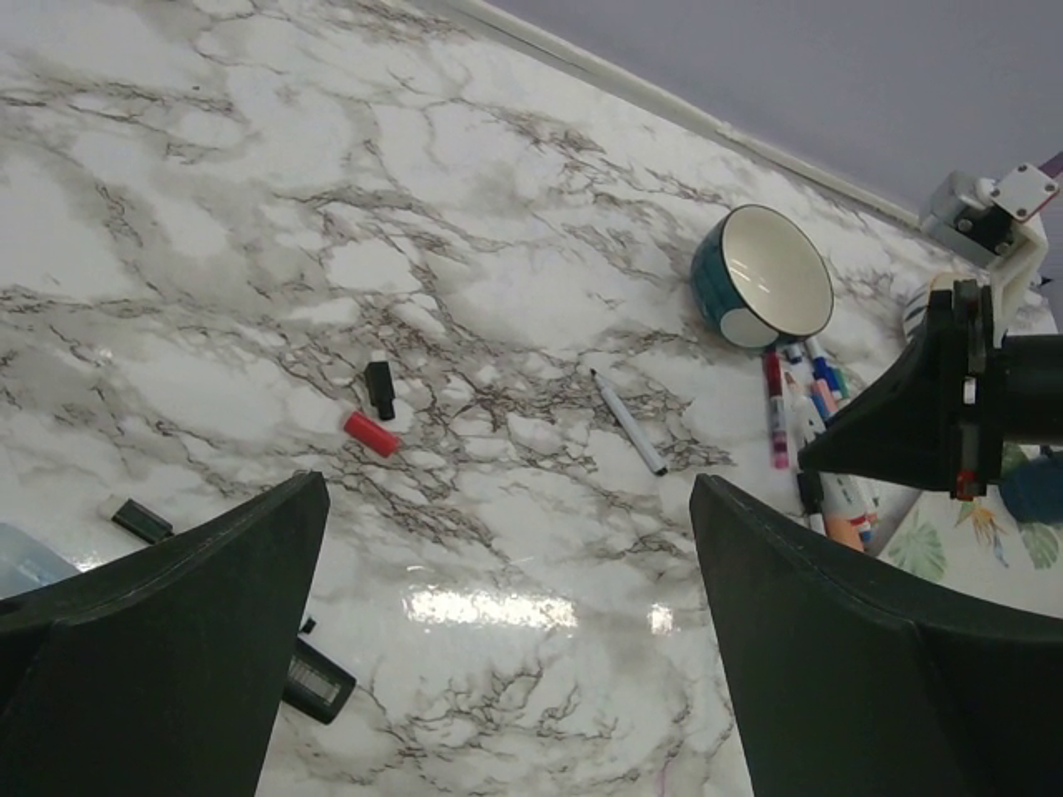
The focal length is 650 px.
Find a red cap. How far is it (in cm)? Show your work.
Pixel: (359, 427)
Edges: (348, 418), (394, 450)
Apparent size = sqrt((394 - 348)**2 + (450 - 418)**2) = 56 px
Actual size ~ 3.1 cm
Distance = focal length * actual size / apparent size = 650 * 3.1 / 56 = 36.0 cm
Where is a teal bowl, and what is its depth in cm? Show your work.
Pixel: (758, 273)
Edges: (709, 232), (811, 334)
Apparent size = sqrt((811 - 709)**2 + (334 - 232)**2) = 144 px
Actual size ~ 10.7 cm
Distance = focal length * actual size / apparent size = 650 * 10.7 / 144 = 48.3 cm
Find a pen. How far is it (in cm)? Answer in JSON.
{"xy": [636, 435], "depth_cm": 44.6}
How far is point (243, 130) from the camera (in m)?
0.402
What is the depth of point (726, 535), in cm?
12.4
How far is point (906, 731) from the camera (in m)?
0.064
